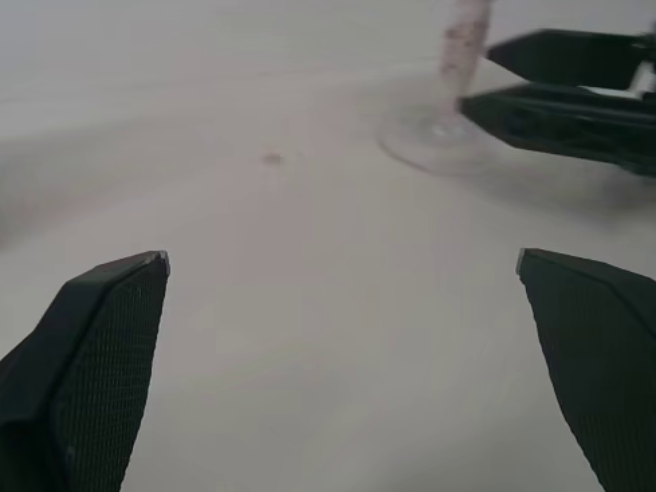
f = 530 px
The nearer to the camera, of pixel <462, 24> and pixel <34, 376>, is pixel <34, 376>.
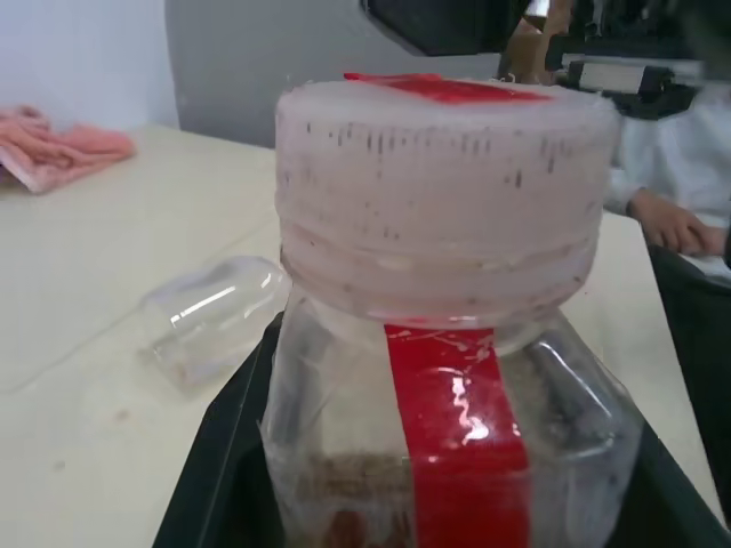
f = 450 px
The nearer to the camera, of pixel <157, 399> and pixel <112, 312>, is pixel <157, 399>.
